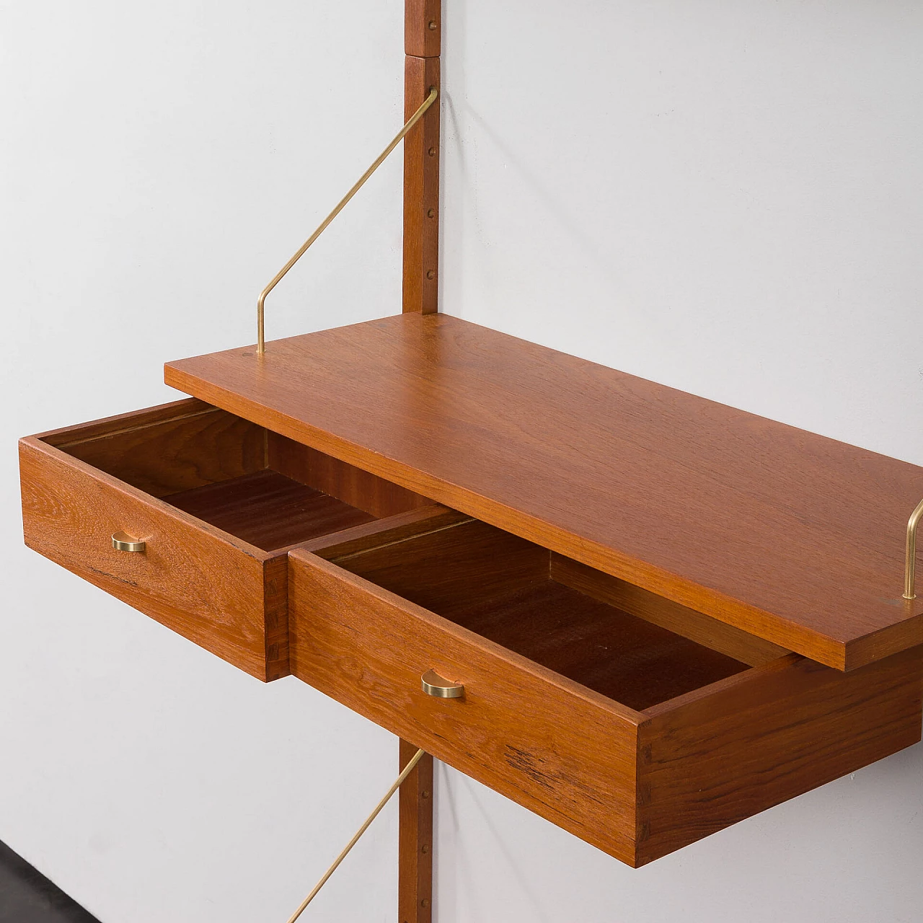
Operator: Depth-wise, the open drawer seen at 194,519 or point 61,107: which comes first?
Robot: the open drawer seen at 194,519
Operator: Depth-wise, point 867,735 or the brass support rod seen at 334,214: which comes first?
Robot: point 867,735
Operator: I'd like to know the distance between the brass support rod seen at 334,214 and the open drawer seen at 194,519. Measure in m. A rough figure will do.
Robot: approx. 0.4 metres
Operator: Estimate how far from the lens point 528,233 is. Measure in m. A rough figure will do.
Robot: approx. 2.4 metres
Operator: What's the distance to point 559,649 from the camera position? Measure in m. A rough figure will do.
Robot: approx. 2.1 metres
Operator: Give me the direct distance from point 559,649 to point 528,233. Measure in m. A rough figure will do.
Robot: approx. 0.5 metres
